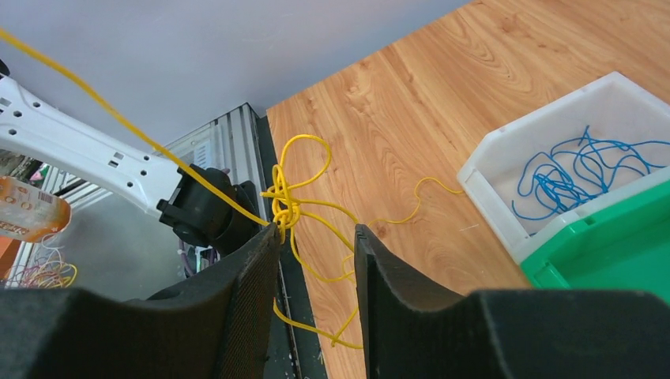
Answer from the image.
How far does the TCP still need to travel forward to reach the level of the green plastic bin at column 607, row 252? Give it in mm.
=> 83
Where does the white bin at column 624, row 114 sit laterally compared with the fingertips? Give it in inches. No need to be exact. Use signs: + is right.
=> 12
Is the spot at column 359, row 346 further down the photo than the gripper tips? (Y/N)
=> Y
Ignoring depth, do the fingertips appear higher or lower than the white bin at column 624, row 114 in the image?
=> lower
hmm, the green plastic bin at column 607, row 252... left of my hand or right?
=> right
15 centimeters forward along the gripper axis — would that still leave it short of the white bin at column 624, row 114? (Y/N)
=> Y
